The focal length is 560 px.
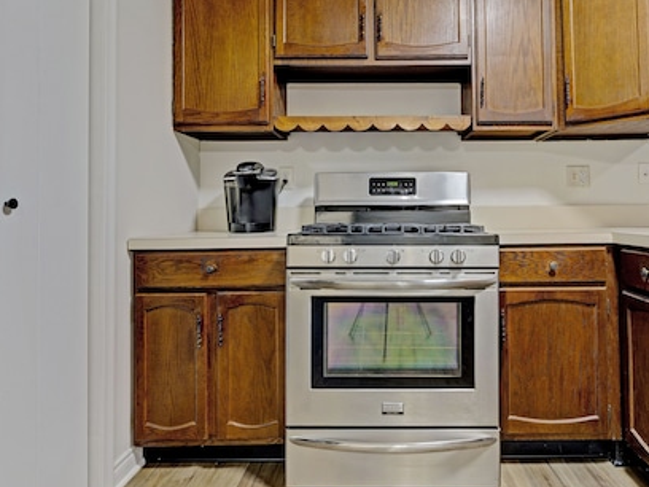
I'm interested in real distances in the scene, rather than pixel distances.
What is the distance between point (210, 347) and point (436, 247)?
0.92m

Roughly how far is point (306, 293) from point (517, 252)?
2.65ft

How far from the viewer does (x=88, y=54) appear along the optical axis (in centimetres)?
194

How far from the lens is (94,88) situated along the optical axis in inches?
77.2

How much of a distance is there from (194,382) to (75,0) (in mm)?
1363

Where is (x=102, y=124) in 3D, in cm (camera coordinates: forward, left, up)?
(196, 73, 40)

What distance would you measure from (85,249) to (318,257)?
0.76 m

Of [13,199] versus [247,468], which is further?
[247,468]

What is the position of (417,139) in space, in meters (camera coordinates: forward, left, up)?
(2.65, -0.45, 0.50)

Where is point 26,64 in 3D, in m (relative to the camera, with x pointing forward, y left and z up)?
(1.59, 0.79, 0.48)

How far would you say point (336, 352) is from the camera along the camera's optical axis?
2021mm

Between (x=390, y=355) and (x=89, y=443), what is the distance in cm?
102

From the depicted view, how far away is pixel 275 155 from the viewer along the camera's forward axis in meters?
2.73

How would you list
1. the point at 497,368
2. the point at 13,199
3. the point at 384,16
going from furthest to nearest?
the point at 384,16
the point at 497,368
the point at 13,199

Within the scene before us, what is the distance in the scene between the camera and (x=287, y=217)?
9.00 ft

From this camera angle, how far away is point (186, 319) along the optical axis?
2.18 m

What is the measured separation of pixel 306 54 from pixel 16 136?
4.11ft

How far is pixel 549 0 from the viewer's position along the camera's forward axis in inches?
90.8

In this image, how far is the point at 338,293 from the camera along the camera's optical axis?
2.00 metres

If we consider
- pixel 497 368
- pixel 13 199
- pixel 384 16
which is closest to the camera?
pixel 13 199

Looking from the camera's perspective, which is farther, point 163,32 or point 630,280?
point 163,32

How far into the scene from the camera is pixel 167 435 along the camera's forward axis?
2.21 metres

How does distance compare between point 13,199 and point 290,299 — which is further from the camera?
point 290,299
